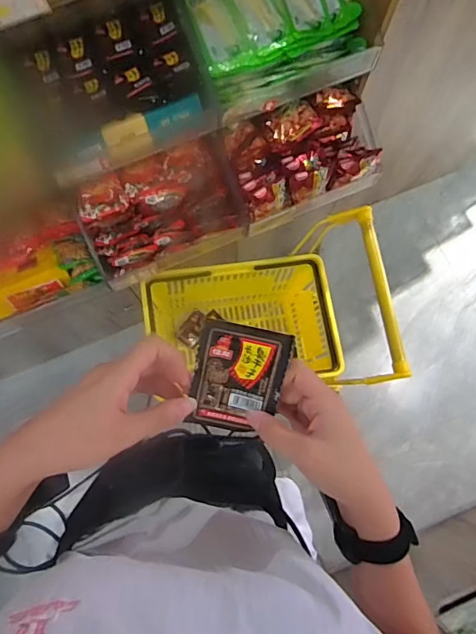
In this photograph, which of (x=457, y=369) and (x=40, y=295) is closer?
(x=40, y=295)

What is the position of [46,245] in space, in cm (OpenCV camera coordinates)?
(-38.6, -14.5, 93.5)

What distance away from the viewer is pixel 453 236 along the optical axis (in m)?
1.56

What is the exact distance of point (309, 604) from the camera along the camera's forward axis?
312mm

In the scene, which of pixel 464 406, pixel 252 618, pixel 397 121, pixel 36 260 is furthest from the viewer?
pixel 464 406

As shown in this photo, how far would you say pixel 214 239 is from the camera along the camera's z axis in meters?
0.95

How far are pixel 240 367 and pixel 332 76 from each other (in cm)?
70.9

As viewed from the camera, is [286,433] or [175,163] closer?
[286,433]

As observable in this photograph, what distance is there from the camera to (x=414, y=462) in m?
1.44

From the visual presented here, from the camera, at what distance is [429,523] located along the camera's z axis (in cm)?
145.2

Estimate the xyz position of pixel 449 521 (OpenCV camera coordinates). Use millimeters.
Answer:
(644, 623, 1442)

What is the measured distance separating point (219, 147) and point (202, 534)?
70.9cm

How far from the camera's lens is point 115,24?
0.79 metres

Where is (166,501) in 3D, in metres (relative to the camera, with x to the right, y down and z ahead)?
(-0.073, 0.188, 0.477)

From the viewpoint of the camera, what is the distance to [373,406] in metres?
1.45

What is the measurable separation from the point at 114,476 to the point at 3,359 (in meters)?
1.13

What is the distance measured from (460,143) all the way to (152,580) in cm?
151.1

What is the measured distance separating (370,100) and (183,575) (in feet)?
2.97

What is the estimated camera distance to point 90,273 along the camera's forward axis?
0.95 metres

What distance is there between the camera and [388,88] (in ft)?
3.03

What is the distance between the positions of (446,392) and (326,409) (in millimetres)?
1267

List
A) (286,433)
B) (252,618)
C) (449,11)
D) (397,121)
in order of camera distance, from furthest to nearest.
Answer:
1. (397,121)
2. (449,11)
3. (286,433)
4. (252,618)

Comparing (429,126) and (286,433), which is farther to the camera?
(429,126)
